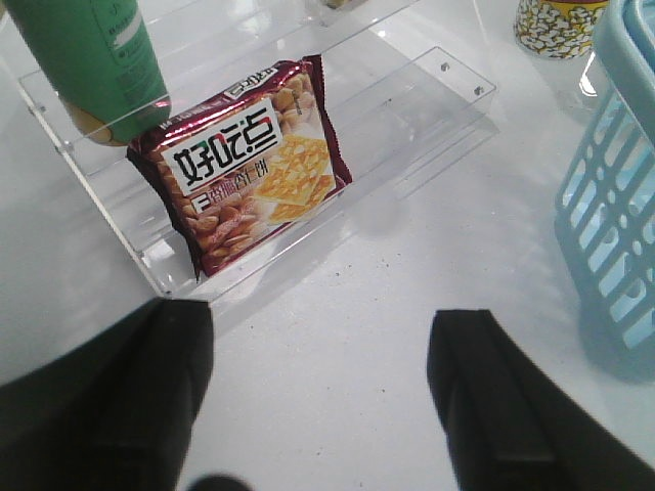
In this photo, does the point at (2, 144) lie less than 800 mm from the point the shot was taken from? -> Yes.
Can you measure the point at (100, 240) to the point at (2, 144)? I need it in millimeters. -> 157
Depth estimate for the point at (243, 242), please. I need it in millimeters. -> 376
